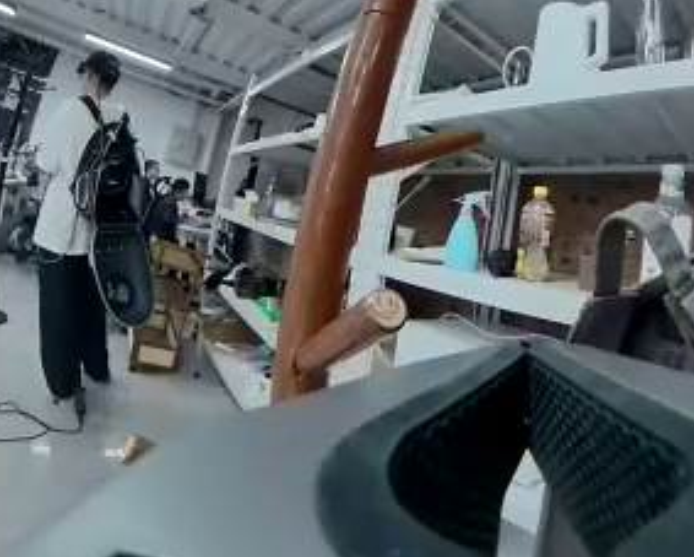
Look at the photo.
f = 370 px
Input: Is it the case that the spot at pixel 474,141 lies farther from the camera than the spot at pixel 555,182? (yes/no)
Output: no
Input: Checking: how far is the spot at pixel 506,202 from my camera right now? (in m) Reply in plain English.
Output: The depth is 1.33m.
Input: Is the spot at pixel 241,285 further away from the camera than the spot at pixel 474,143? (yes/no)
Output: yes
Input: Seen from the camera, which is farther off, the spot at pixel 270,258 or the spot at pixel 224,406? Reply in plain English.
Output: That would be the spot at pixel 270,258.
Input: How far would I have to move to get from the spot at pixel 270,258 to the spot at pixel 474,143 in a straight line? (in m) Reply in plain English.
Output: Approximately 3.38m.
